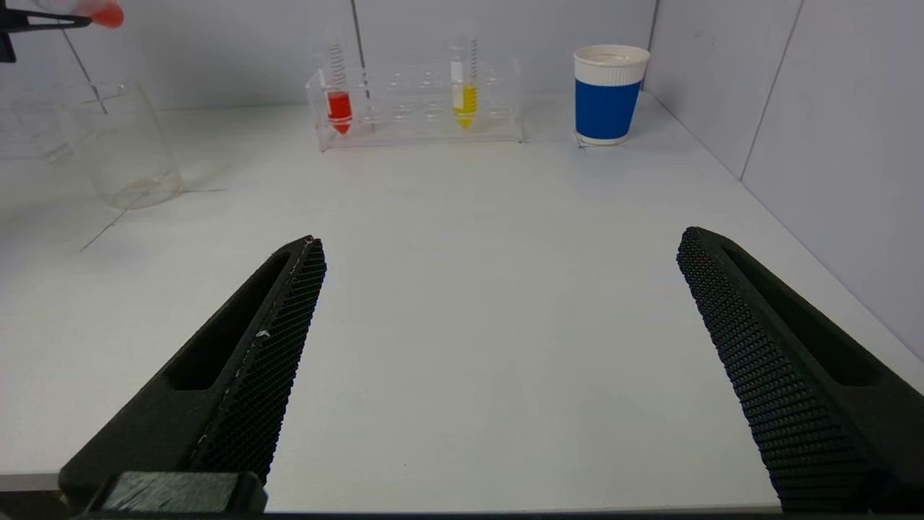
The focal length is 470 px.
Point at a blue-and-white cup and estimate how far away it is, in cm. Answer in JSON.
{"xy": [611, 66], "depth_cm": 46.3}
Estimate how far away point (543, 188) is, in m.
0.453
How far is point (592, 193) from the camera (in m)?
0.442
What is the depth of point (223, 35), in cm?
63.6
